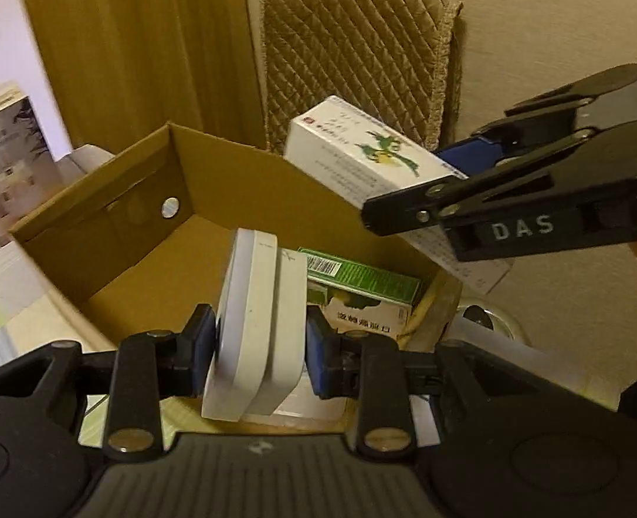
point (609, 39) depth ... 51.5cm.
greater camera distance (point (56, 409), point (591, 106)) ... Point (591, 106).
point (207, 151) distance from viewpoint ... 42.7cm.
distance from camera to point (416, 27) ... 63.8cm.
